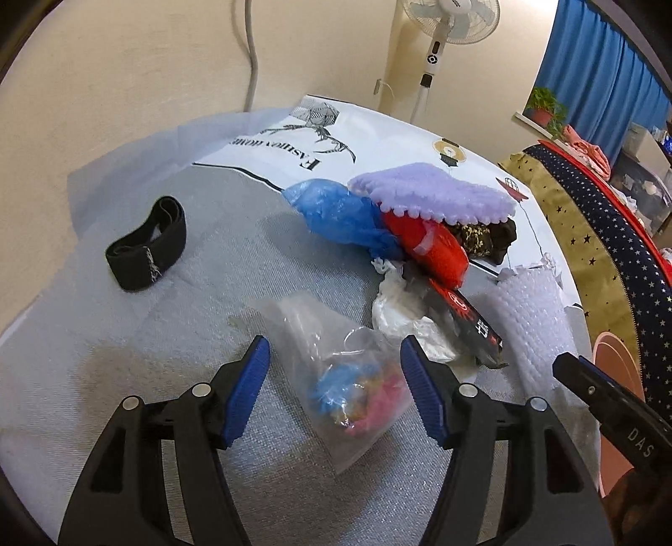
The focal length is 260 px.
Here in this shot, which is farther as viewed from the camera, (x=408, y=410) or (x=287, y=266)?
(x=287, y=266)

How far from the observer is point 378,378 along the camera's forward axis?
11.2cm

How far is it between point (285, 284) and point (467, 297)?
0.13m

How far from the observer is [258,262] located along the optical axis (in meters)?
0.16

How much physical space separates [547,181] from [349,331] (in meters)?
0.89

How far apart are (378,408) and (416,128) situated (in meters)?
0.45

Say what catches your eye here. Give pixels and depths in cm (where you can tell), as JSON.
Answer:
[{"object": "grey table cover", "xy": [177, 336], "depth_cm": 11.9}, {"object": "clear plastic bag", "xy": [336, 378]}, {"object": "black band", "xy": [145, 244]}]

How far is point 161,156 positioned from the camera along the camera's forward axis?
19.0cm

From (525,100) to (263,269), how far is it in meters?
1.63

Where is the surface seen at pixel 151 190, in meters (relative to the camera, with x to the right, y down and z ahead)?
(-0.175, -0.080, 0.190)

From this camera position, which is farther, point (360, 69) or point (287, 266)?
point (360, 69)

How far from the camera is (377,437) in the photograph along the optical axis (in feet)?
0.35

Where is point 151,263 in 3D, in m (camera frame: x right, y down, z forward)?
(-0.109, -0.006, 0.125)

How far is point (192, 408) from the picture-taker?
6.2cm

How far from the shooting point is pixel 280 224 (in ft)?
0.63

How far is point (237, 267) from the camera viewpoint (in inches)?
6.22

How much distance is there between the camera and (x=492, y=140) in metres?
1.15

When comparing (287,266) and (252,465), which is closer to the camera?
(252,465)
